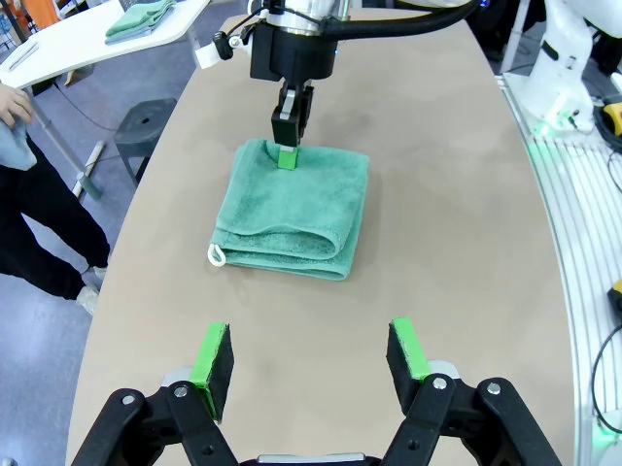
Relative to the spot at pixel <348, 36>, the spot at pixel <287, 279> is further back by 9.2 cm.
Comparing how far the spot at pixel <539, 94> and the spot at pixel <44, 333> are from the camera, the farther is the spot at pixel <44, 333>.
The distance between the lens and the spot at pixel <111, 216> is 164.4 cm.
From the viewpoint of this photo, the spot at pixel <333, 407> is 32.7 cm away.
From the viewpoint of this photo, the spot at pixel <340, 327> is 36.8 cm away.
